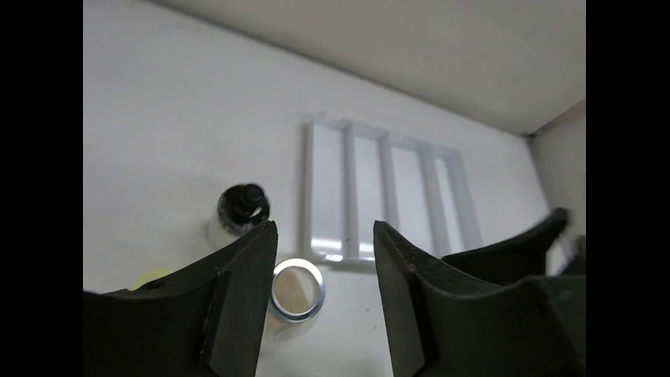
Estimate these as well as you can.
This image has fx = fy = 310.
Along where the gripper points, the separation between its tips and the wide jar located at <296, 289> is 48 mm.
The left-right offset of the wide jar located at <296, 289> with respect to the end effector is 38 mm left.
